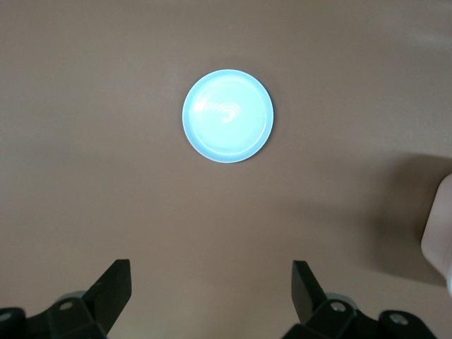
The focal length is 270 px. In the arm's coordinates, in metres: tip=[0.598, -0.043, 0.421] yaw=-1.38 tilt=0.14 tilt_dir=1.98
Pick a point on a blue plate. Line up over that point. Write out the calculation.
Blue plate: pixel (227, 115)
Where the gripper would land: (251, 177)
Error right in the picture ≈ -0.047 m
Error up in the picture ≈ 0.130 m
Picture right, in the arm's axes = (cos(yaw), sin(yaw)) = (cos(-1.38), sin(-1.38)) = (0.190, -0.982)
Picture up, in the arm's axes = (-sin(yaw), cos(yaw)) = (0.982, 0.190)
Move = error right × picture right + error up × picture up = -0.047 × (0.190, -0.982) + 0.130 × (0.982, 0.190) = (0.119, 0.071) m
Target = tip + move = (0.598, -0.043) + (0.119, 0.071) = (0.717, 0.028) m
Distance to move = √(0.119² + 0.071²) = 0.139 m
Lined up already (within 0.02 m)? 0.139 ≥ 0.02, so no
